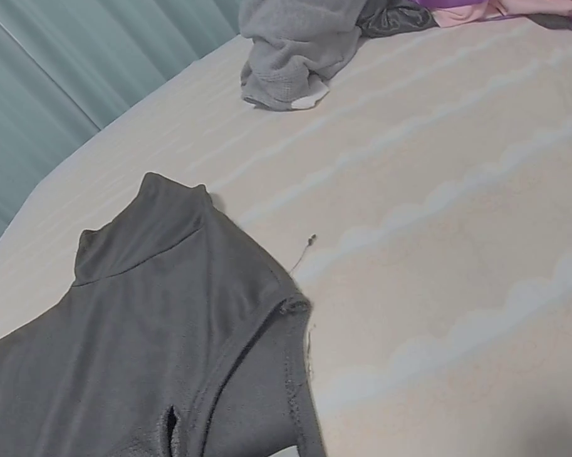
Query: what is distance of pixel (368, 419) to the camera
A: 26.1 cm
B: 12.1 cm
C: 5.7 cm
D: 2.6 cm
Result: B
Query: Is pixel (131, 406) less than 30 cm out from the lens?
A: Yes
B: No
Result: A
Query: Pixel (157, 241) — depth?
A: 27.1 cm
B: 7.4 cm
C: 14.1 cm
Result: A
